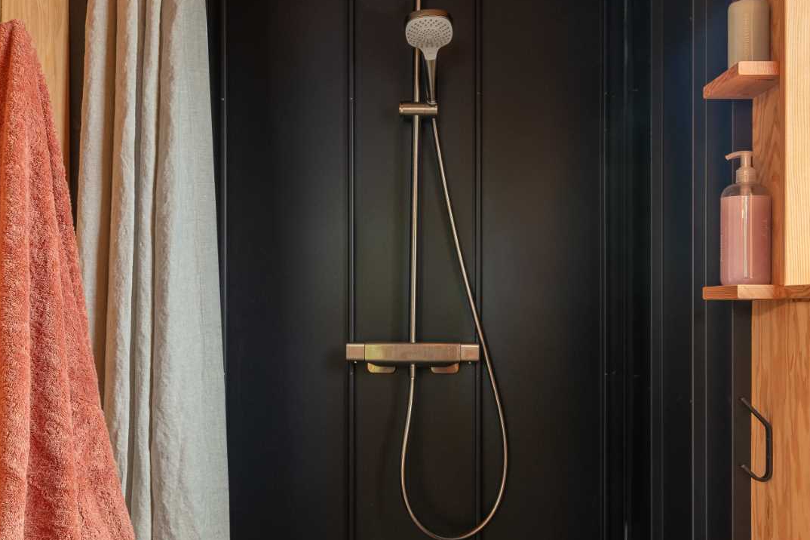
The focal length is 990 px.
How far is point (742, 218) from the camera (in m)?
1.444
